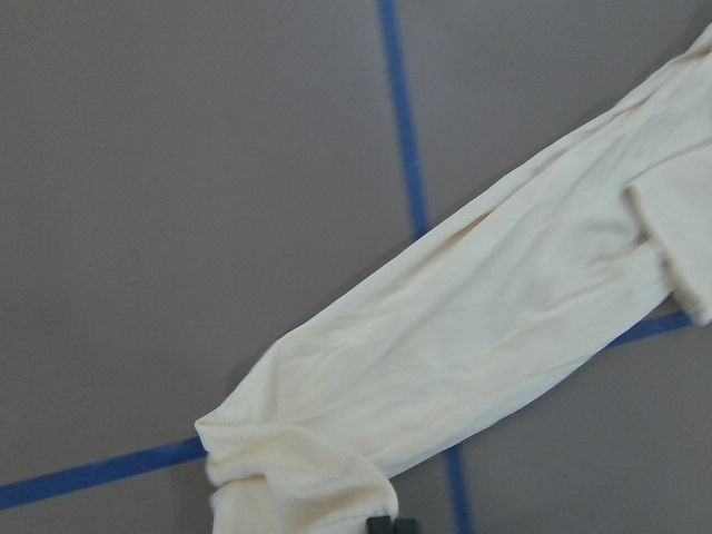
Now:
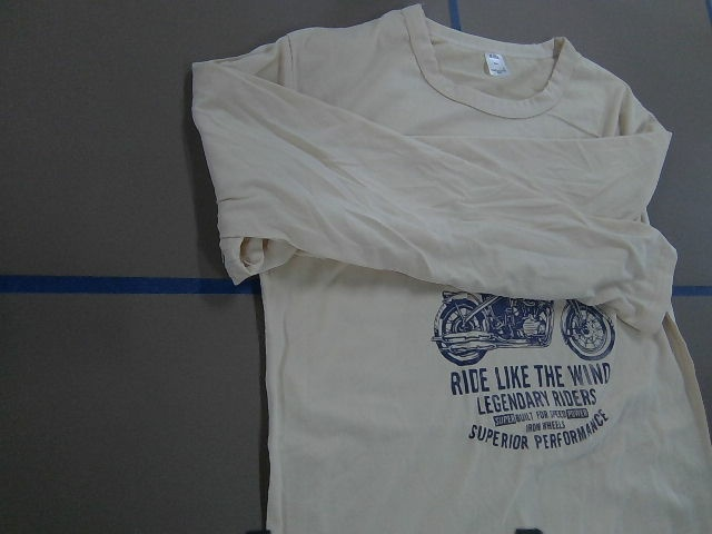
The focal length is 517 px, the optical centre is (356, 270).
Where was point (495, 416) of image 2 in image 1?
out of view
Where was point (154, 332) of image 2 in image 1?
[691, 361]
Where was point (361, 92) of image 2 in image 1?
out of view
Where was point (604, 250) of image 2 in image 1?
out of view
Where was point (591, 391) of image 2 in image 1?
out of view
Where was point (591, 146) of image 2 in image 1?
out of view
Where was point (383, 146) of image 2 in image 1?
out of view
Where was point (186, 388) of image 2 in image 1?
out of view
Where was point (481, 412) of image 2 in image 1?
out of view
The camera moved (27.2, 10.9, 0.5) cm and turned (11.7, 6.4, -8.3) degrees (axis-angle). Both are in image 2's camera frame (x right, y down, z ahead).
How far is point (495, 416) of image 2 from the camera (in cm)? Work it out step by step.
In image 1: out of view, so can't triangulate
Depth by eye ≈ 37.8 cm
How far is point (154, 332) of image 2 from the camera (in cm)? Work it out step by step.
In image 1: (691, 361)
Lens distortion: small
Without the rotation = (691, 361) rotated by (-11.7, -6.4, 8.3) degrees = (609, 510)
Disparity in x = 609 - 154 = 455 px
Pixels from centre = 609 - 356 = 253 px
Depth = (focal length * move right - pixels from centre * move ahead) / disparity = (517 * 27.2 - 253 * 0.5) / 455 = (14062.4 - 126.5) / 455 = 13935.9 / 455 = 30.6 cm
